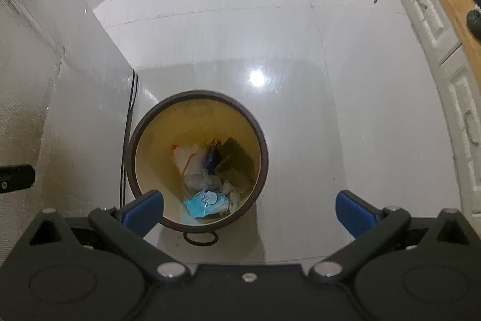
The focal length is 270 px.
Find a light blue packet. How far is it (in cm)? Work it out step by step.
Location: (207, 203)
Opposite edges: (186, 209), (226, 197)
Apparent size = √((226 − 186)² + (209 − 197)²) = 42 px
True size ≈ 9.8 cm
Depth = focal length × true size ÷ apparent size = 270 × 9.8 ÷ 42 = 63.0 cm
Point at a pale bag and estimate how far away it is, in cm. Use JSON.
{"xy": [183, 158], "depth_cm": 58.5}
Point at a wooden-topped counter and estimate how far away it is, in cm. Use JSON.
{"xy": [479, 64], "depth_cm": 53.0}
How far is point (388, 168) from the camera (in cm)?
69.9
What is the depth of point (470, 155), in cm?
60.6
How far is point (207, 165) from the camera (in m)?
0.620
